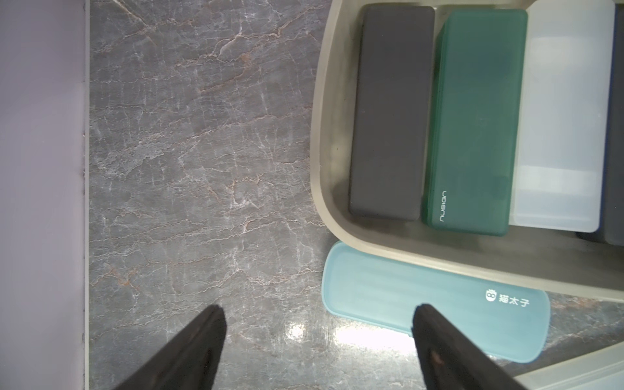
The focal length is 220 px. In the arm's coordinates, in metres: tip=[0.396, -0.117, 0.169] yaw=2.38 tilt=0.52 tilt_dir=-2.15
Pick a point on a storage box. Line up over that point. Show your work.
Storage box: at (540, 259)
Spot straight below the gripper: (328, 244)
Gap right in the picture ~ 0.213 m
Gap up in the picture ~ -0.009 m
Picture right, in the arm's axes = (cos(yaw), sin(yaw)) = (cos(2.38), sin(2.38)) = (-0.724, 0.690)
Picture up, in the arm's axes = (-sin(yaw), cos(yaw)) = (-0.690, -0.724)
Move = gap right * picture right + gap up * picture up = 0.213 * (-0.724, 0.690) + (-0.009) * (-0.690, -0.724) = (-0.148, 0.153) m
Goal = tip + move = (0.396, -0.117) + (-0.148, 0.153) = (0.248, 0.036) m
Distance to move = sqrt((-0.148)**2 + 0.153**2) = 0.213 m
Lined up before the move (within 0.02 m)? 0.213 >= 0.02, so no
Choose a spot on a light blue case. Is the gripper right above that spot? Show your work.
Light blue case: at (373, 290)
Spot straight below the gripper: (328, 244)
Gap right in the picture ~ 0.049 m
Gap up in the picture ~ -0.041 m
Picture right, in the arm's axes = (cos(yaw), sin(yaw)) = (cos(2.38), sin(2.38)) = (-0.724, 0.690)
Picture up, in the arm's axes = (-sin(yaw), cos(yaw)) = (-0.690, -0.724)
Move = gap right * picture right + gap up * picture up = 0.049 * (-0.724, 0.690) + (-0.041) * (-0.690, -0.724) = (-0.007, 0.063) m
Goal = tip + move = (0.396, -0.117) + (-0.007, 0.063) = (0.389, -0.054) m
Distance to move = sqrt((-0.007)**2 + 0.063**2) = 0.063 m
Lined up (within 0.02 m)? 0.063 >= 0.02, so no
